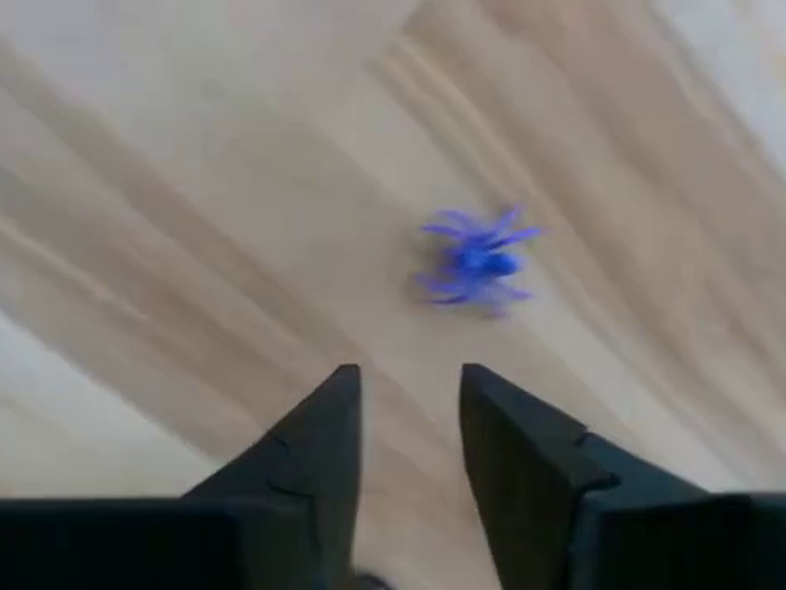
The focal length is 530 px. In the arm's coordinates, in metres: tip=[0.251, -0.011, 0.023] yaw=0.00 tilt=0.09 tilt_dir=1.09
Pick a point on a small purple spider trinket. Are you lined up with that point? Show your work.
Small purple spider trinket: pixel (475, 263)
Spot straight below the gripper: (399, 326)
Error right in the picture ≈ 0.020 m
Error up in the picture ≈ 0.017 m
Picture right, in the arm's axes = (cos(yaw), sin(yaw)) = (cos(0.00), sin(0.00)) = (1.000, 0.000)
Picture up, in the arm's axes = (-sin(yaw), cos(yaw)) = (0.000, 1.000)
Move = error right × picture right + error up × picture up = 0.020 × (1.000, 0.000) + 0.017 × (0.000, 1.000) = (0.020, 0.017) m
Goal = tip + move = (0.251, -0.011) + (0.020, 0.017) = (0.271, 0.006) m
Length of the move = √(0.020² + 0.017²) = 0.026 m
Lined up (within 0.02 m)? 0.026 ≥ 0.02, so no
